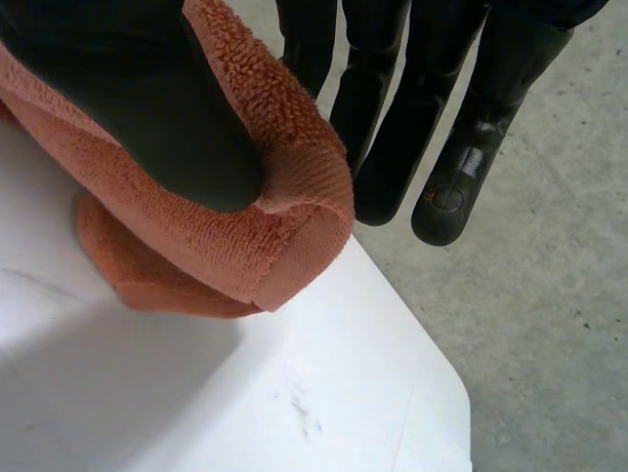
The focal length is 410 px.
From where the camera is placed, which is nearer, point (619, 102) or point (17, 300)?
point (17, 300)

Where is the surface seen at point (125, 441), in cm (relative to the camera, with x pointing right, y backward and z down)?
(-10.2, -21.7, 11.1)

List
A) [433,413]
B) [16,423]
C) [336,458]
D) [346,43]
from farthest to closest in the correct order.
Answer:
[346,43]
[433,413]
[336,458]
[16,423]

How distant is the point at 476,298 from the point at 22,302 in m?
0.608

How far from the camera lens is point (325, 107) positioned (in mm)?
672

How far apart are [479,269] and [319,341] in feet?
1.136

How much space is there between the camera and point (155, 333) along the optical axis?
27.3cm

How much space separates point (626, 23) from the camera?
511 mm

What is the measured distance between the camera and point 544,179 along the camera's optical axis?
0.581 m

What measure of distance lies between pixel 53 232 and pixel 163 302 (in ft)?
0.275

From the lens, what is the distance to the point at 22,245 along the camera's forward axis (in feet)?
0.785

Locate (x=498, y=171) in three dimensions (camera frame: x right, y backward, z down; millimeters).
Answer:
(276, -600, -96)

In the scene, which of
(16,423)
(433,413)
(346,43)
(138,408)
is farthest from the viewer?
(346,43)

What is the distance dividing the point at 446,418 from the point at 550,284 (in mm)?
259

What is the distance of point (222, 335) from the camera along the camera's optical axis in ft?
1.048

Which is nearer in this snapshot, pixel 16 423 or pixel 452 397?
pixel 16 423

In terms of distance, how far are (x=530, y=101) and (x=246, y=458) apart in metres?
0.572

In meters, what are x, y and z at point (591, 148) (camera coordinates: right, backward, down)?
(0.385, -0.552, -0.122)

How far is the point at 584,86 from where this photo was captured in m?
0.540

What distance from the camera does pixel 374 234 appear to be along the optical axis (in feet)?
2.262

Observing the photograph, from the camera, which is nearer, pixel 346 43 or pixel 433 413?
pixel 433 413

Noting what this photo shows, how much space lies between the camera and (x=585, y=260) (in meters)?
0.584

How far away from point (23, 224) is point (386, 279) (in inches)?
21.34
